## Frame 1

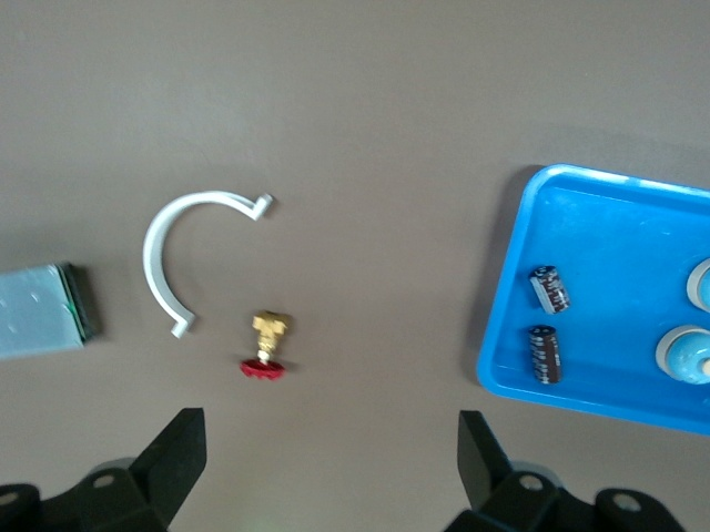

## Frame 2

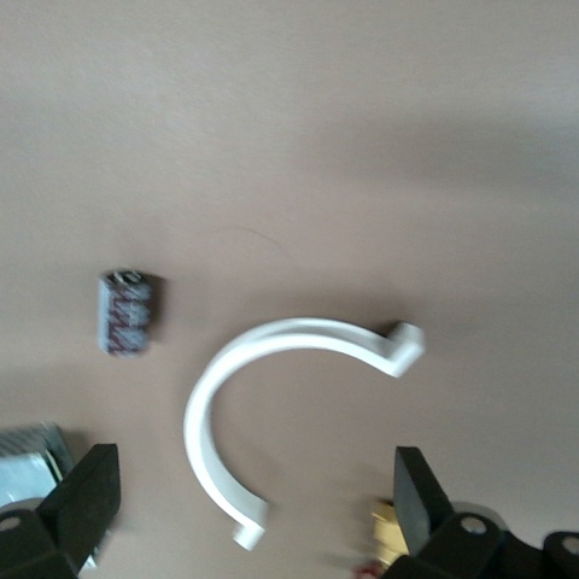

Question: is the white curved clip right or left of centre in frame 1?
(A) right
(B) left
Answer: B

